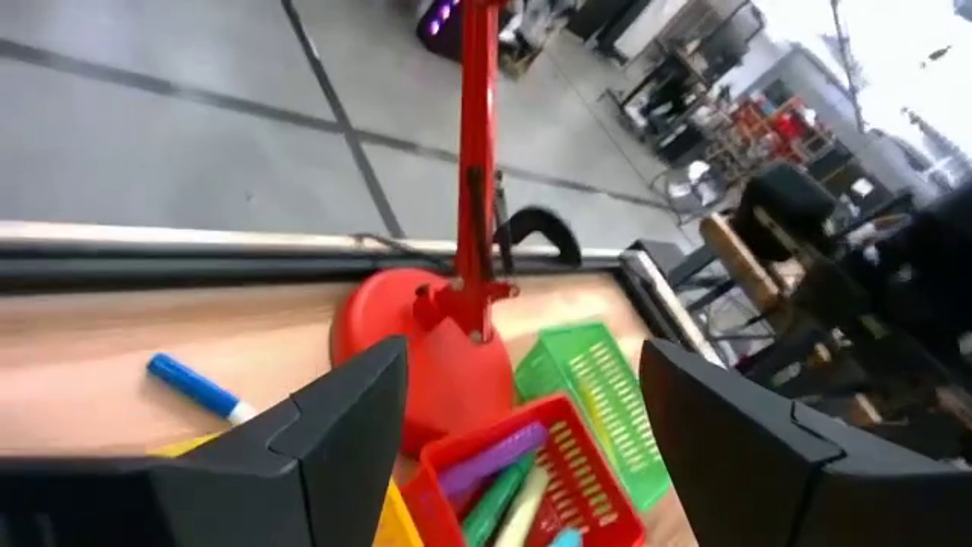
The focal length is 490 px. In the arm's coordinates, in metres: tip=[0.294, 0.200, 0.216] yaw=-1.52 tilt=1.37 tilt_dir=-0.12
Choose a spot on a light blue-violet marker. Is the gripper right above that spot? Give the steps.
Light blue-violet marker: at (167, 369)
Where the gripper would land: below the image
Error right in the image ≈ -0.068 m
Error up in the image ≈ 0.097 m
Image right, in the arm's axes = (cos(yaw), sin(yaw)) = (cos(-1.52), sin(-1.52)) = (0.051, -0.999)
Image up, in the arm's axes = (-sin(yaw), cos(yaw)) = (0.999, 0.051)
Move = error right × image right + error up × image up = -0.068 × (0.051, -0.999) + 0.097 × (0.999, 0.051) = (0.093, 0.073) m
Goal = tip + move = (0.294, 0.200) + (0.093, 0.073) = (0.387, 0.273) m
Distance to move = √(0.093² + 0.073²) = 0.118 m
Lined up (within 0.02 m)? 0.118 ≥ 0.02, so no
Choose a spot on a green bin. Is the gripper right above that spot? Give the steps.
Green bin: at (605, 397)
Where the gripper would land: below the image
Error right in the image ≈ 0.259 m
Error up in the image ≈ 0.243 m
Image right, in the arm's axes = (cos(yaw), sin(yaw)) = (cos(-1.52), sin(-1.52)) = (0.051, -0.999)
Image up, in the arm's axes = (-sin(yaw), cos(yaw)) = (0.999, 0.051)
Move = error right × image right + error up × image up = 0.259 × (0.051, -0.999) + 0.243 × (0.999, 0.051) = (0.256, -0.246) m
Goal = tip + move = (0.294, 0.200) + (0.256, -0.246) = (0.550, -0.046) m
Distance to move = √(0.256² + (-0.246)²) = 0.355 m
Lined up (within 0.02 m)? 0.355 ≥ 0.02, so no
